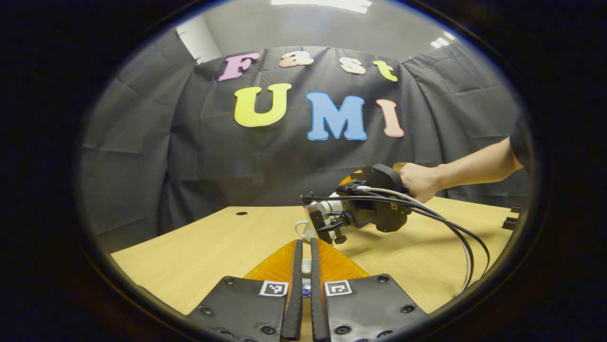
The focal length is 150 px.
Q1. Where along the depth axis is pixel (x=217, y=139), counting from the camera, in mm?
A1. 716 millimetres

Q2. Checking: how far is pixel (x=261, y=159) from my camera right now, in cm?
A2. 77.0 centimetres

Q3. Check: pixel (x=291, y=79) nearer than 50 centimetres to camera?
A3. No

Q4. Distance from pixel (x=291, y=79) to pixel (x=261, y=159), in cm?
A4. 58.5 centimetres

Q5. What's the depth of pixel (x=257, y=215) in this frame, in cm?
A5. 64.7 centimetres

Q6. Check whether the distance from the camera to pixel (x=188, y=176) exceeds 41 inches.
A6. No

